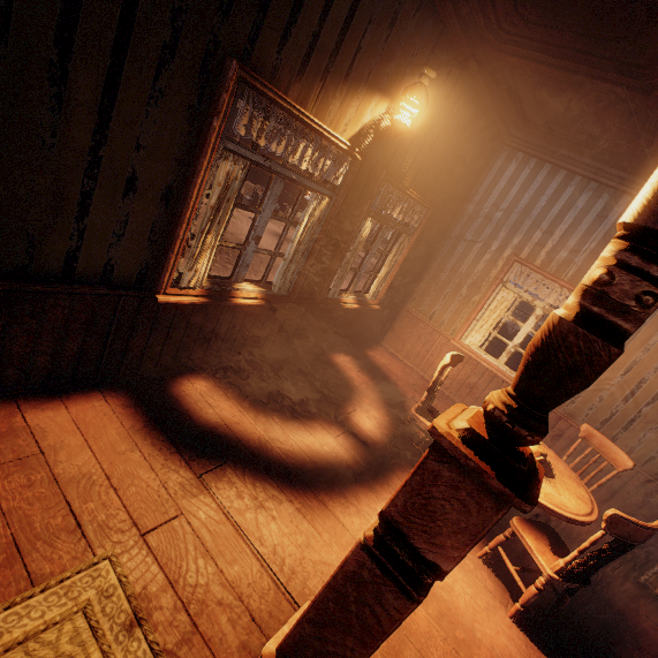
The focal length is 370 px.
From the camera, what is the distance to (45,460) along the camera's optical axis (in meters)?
2.23

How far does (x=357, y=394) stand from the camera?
15.6 feet

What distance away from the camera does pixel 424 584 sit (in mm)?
1294

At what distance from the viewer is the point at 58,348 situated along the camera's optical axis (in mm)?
2525

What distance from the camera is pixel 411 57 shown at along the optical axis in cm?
332

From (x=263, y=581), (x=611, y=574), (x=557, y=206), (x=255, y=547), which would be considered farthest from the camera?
(x=557, y=206)

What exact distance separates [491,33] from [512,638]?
203 inches

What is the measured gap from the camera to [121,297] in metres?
2.64

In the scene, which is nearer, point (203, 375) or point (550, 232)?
point (203, 375)

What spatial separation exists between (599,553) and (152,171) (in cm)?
392

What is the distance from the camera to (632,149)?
4082 mm

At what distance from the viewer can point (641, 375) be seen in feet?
15.6

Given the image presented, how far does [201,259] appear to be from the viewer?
9.55ft

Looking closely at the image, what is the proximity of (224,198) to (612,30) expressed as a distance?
3062mm

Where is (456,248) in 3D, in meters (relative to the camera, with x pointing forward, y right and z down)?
(6.10, 2.14, -1.33)

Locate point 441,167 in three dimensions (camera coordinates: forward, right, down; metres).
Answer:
(4.82, 1.48, -2.10)

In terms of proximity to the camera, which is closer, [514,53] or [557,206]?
[514,53]

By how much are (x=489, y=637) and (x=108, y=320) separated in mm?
3512

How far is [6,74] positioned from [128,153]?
0.58 m

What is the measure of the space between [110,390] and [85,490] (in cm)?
92

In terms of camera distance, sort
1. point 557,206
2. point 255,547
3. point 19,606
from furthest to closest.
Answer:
point 557,206 → point 255,547 → point 19,606

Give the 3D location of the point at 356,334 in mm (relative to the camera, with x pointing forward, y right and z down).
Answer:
(5894, 455, 101)

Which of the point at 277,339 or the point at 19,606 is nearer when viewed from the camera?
the point at 19,606
